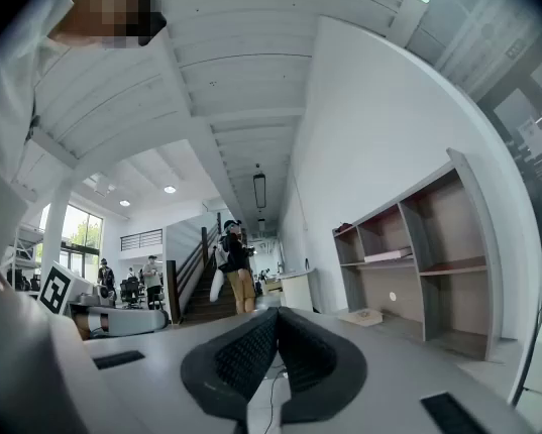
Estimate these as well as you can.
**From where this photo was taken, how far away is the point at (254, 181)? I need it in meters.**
The point at (254, 181) is at a depth of 2.54 m.

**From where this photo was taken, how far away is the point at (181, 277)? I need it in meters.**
The point at (181, 277) is at a depth of 2.97 m.

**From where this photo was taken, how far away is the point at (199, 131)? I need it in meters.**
The point at (199, 131) is at a depth of 1.68 m.

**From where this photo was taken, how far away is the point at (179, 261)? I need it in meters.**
The point at (179, 261) is at a depth of 3.10 m.

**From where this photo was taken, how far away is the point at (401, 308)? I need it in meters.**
The point at (401, 308) is at a depth of 0.56 m.

